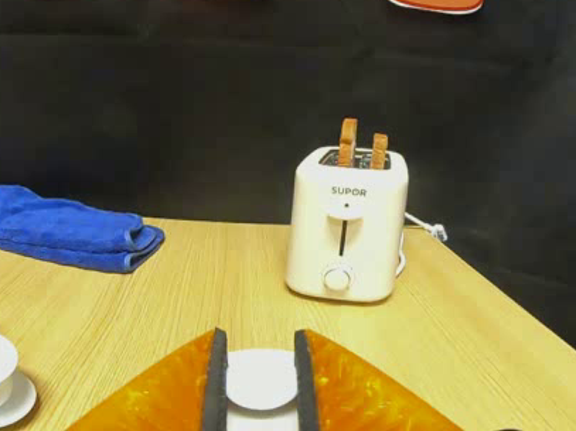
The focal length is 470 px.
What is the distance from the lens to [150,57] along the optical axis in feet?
1.960

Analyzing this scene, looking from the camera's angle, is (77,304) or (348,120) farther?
(348,120)

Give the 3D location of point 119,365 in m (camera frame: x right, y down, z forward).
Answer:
(-0.143, 0.156, 0.362)

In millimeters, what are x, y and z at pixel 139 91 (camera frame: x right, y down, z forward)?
(-221, -205, 622)

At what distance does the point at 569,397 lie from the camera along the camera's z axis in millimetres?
307

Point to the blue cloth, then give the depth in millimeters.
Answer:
[48,228], 575 millimeters

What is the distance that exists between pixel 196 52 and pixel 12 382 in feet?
1.739

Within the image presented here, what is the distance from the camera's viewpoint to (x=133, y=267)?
55.5 cm

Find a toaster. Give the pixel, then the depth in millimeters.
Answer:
(344, 222), 461 millimeters

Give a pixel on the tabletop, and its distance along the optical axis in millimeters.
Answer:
[505,380], 346 millimeters

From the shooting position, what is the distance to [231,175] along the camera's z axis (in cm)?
68.6

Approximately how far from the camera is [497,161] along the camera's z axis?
656 millimetres

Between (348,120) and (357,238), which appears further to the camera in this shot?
(348,120)

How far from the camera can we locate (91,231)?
579 mm

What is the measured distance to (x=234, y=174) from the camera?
2.249ft

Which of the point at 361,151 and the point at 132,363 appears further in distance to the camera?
the point at 361,151

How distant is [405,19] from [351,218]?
1.126ft

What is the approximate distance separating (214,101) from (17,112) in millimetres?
338

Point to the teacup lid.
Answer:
(262, 380)

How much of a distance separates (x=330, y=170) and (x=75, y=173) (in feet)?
1.478

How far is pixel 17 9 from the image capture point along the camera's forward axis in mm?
546
